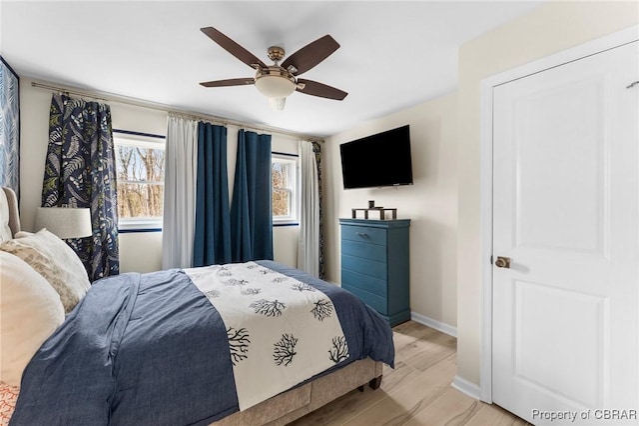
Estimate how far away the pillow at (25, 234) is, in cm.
167.8
